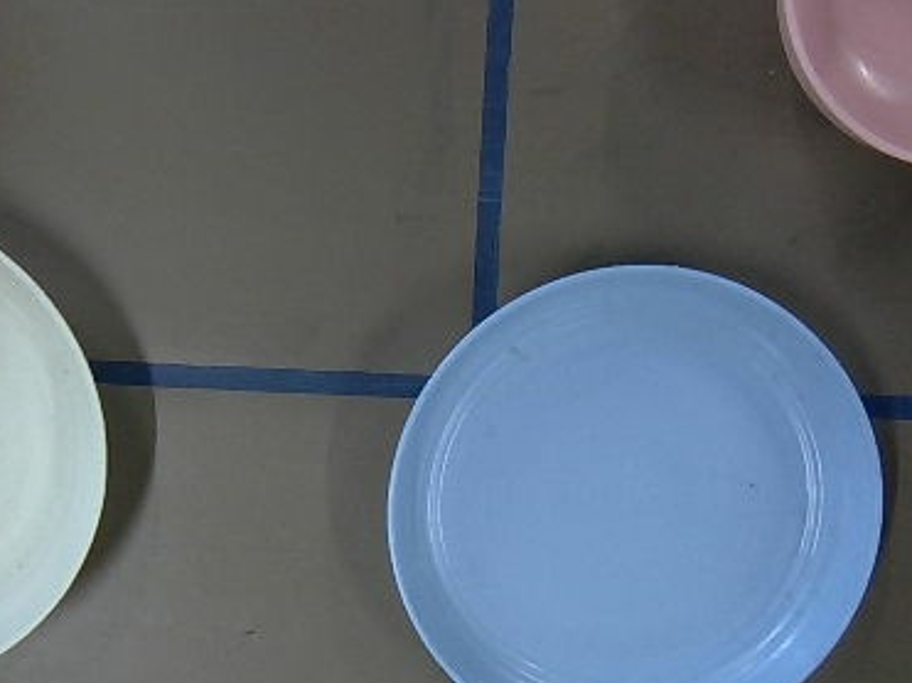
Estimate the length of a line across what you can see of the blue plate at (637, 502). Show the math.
Real size ~ 20.0 cm
Edge pixels: (389, 508), (881, 508)
Apparent size = 881 - 389 = 492 px
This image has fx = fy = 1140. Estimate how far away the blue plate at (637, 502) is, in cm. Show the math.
Depth = focal length * real size / apparent size = 1140 * 20.0 / 492 = 46.3 cm
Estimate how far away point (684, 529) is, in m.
0.48
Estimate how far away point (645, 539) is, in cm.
48.6
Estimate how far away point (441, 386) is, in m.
0.46
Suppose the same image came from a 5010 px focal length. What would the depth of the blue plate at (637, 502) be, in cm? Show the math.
Depth = focal length * real size / apparent size = 5010 * 20.0 / 492 = 203.7 cm
